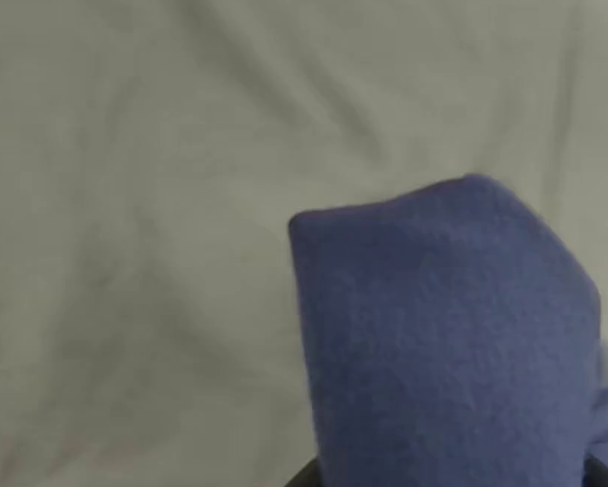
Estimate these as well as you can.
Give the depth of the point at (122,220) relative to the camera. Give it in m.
0.220

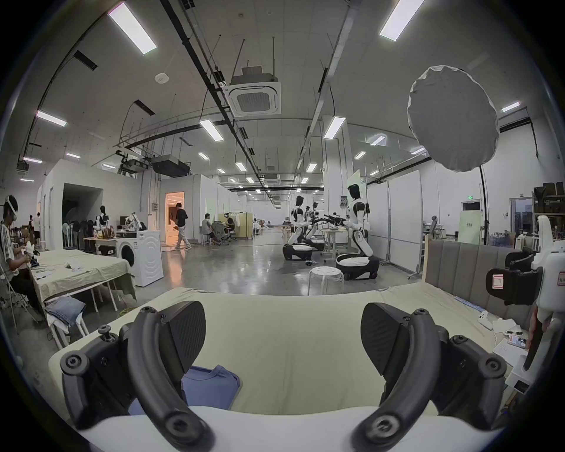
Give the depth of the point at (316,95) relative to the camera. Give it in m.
4.534

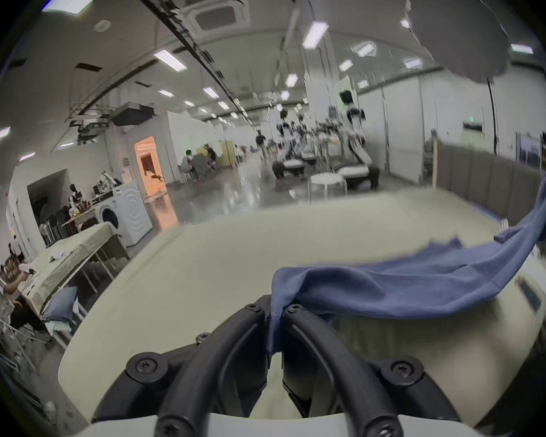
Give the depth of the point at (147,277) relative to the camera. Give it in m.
0.558

